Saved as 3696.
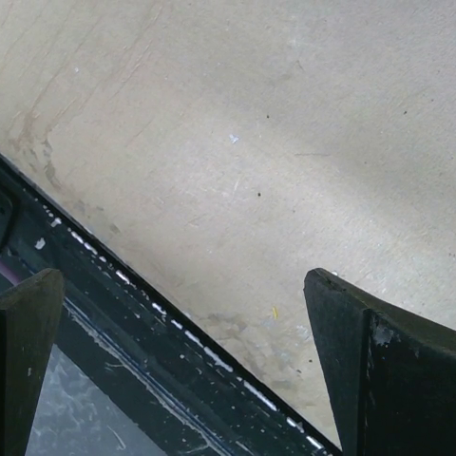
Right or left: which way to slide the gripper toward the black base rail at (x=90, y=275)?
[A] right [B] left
B
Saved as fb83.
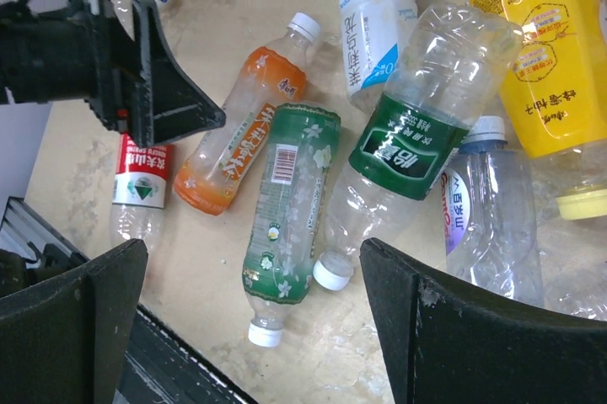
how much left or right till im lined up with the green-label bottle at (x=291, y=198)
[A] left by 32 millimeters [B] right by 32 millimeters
B
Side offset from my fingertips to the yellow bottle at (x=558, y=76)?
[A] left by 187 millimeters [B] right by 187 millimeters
B
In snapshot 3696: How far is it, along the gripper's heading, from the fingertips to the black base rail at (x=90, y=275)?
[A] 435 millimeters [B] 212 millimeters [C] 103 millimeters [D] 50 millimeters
C
